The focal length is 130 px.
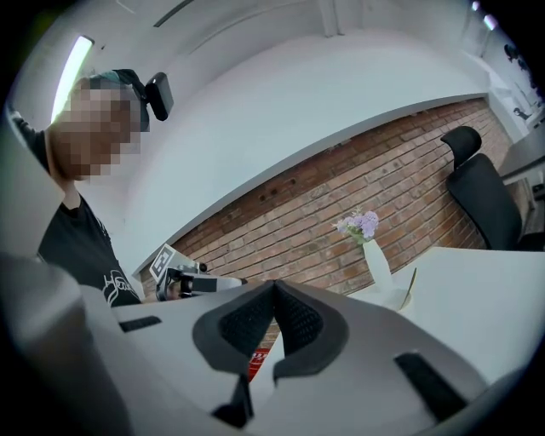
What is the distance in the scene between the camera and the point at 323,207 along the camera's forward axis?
0.61 metres

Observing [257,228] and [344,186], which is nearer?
[344,186]

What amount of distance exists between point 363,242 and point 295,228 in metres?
0.32

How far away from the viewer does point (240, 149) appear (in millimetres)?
662

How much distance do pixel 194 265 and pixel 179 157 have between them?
1157mm

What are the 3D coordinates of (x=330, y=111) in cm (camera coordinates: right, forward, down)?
(28.5, 50.5, -53.6)

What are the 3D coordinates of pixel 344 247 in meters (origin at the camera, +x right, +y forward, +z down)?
(0.328, 0.548, 0.138)

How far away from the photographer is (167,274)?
17.1 cm

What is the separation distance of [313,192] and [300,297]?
61.7 centimetres

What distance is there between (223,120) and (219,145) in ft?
0.81

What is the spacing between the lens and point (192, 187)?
0.77 meters

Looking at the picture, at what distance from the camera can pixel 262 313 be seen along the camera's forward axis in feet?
0.29

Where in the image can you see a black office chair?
(485, 197)

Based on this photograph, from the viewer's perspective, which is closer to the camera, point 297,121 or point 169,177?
point 297,121

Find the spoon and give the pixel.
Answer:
(412,282)

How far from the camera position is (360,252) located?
0.52 metres

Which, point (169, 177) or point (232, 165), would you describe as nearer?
point (232, 165)

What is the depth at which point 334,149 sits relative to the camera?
2.036 ft

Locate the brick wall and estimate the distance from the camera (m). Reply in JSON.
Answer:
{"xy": [281, 214], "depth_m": 0.682}

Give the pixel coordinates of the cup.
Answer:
(393, 299)

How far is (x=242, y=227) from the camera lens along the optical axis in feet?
2.49
